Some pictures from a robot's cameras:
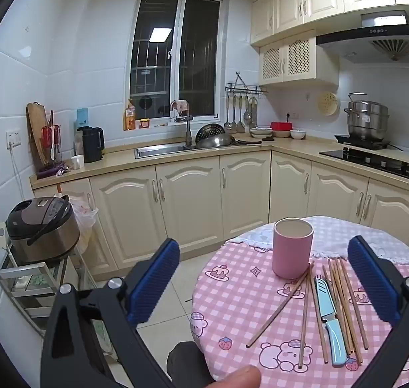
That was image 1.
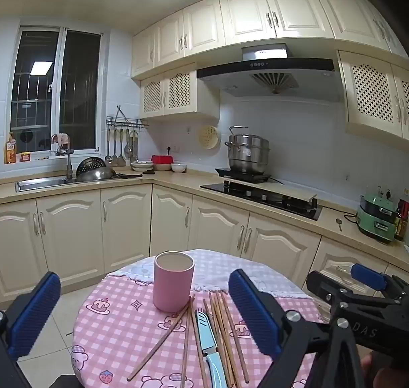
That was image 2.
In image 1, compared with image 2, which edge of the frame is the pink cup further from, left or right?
Left.
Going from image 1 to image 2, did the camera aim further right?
Yes.
